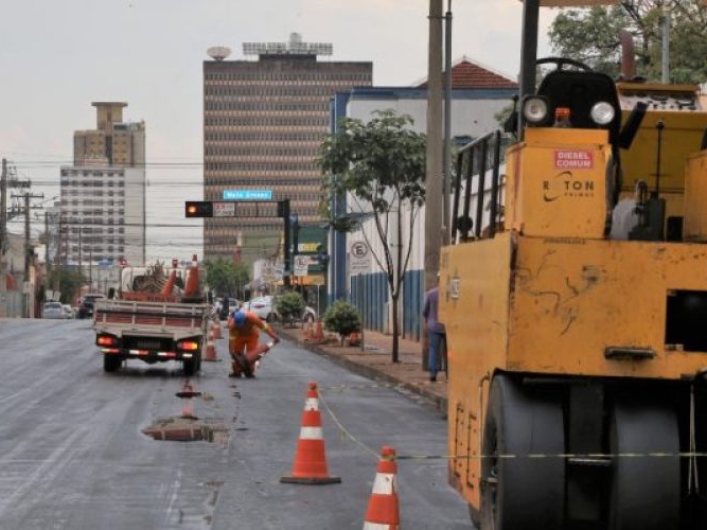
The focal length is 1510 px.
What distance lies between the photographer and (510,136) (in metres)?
9.35

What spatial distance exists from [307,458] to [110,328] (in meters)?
17.1

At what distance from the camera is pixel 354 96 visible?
68.7 meters

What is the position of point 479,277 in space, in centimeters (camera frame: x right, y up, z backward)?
(69, -7, -824)

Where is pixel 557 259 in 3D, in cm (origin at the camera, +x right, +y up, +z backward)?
(96, 3, -715)

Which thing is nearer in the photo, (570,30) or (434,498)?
(434,498)

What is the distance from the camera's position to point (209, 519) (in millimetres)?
10451

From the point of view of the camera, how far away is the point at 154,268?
34.5 metres

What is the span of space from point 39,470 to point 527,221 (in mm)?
7275

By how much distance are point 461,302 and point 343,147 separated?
23.9 m

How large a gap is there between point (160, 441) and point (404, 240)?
3718cm

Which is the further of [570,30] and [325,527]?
[570,30]

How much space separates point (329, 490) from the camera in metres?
12.1

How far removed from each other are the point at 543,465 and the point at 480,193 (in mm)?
2447

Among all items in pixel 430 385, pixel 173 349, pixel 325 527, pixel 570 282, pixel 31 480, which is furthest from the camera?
pixel 173 349

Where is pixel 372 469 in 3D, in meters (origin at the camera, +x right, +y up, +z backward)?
(0.17, -1.85, -13.66)

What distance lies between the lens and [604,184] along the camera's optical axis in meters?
7.29

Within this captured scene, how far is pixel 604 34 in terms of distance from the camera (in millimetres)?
48167

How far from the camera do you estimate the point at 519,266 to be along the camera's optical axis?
714cm

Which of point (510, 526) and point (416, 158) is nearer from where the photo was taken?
point (510, 526)

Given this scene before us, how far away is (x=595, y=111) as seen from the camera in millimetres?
7712

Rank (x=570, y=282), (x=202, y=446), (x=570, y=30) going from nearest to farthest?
(x=570, y=282) < (x=202, y=446) < (x=570, y=30)

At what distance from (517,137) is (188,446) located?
8098mm
